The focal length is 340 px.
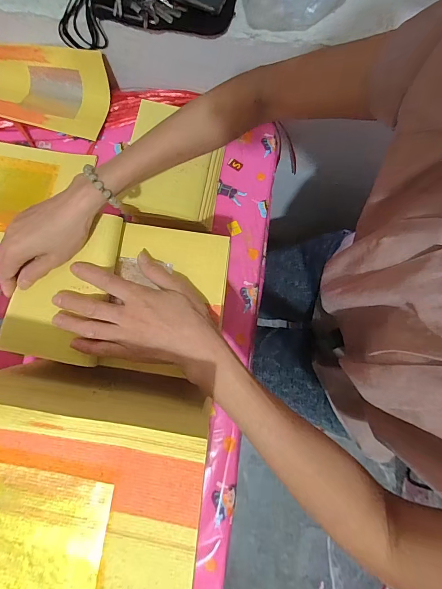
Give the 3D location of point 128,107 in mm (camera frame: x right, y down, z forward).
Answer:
(-157, -319, 503)

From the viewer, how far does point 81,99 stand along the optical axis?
0.486m

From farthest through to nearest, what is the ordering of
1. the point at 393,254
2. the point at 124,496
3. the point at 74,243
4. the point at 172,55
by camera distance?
the point at 172,55
the point at 74,243
the point at 393,254
the point at 124,496

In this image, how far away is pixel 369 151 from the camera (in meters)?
0.648

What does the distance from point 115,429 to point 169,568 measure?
0.082 meters

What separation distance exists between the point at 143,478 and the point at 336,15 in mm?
559

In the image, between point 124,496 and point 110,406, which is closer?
point 124,496

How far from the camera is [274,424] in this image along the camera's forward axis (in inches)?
13.60

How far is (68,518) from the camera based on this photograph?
251mm

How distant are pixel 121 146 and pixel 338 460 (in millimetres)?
501

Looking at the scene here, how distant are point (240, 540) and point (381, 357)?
42.10 inches

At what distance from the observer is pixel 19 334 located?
1.213 ft

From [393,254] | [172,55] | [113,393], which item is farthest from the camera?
[172,55]

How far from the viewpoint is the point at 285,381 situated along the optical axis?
0.678m

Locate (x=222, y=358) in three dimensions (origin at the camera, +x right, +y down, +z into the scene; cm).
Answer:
(-0.2, 5.2, 34.6)

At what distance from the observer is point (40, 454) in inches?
10.05

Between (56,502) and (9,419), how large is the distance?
0.204 ft

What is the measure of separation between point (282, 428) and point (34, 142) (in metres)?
0.550

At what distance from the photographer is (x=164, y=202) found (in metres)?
0.431

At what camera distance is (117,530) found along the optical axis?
0.249 meters

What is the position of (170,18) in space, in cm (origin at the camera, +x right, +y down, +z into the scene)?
(-6.7, -36.5, 36.9)

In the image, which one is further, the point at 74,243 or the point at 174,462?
the point at 74,243

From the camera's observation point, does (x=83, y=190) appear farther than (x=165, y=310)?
No
